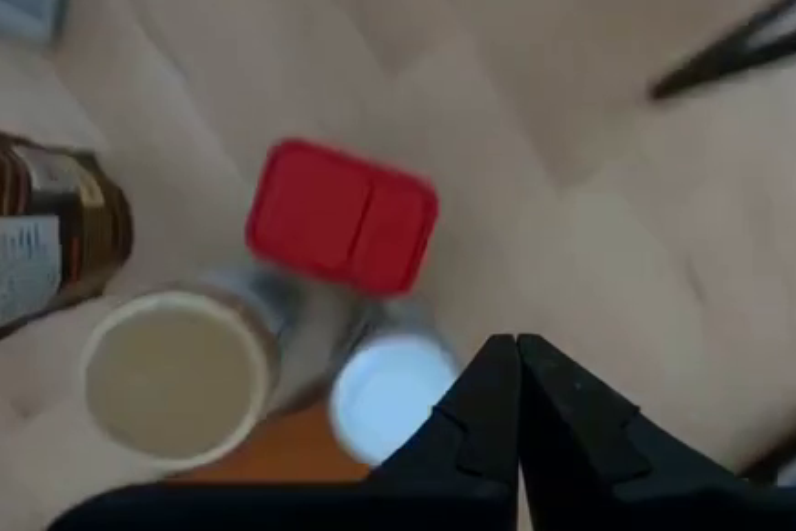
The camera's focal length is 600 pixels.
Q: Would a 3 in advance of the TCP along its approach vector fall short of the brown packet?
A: Yes.
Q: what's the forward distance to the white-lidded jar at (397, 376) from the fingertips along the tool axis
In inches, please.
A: 3.1 in.
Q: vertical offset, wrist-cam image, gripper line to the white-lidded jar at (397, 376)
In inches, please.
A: Down by 2.1 in.
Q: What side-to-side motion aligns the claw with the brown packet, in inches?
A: Left by 6.7 in.
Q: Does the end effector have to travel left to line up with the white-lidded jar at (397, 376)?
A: Yes.
